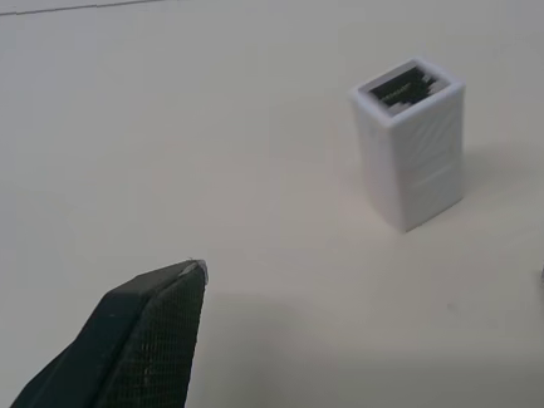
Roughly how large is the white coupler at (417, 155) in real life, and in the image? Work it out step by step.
True size ≈ 3.8 cm
Opposite edges: (402, 64), (429, 219)
Apparent size = sqrt((429 - 402)^2 + (219 - 64)^2) = 157 px
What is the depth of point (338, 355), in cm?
10.7
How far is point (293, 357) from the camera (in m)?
0.11
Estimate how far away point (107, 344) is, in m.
0.06
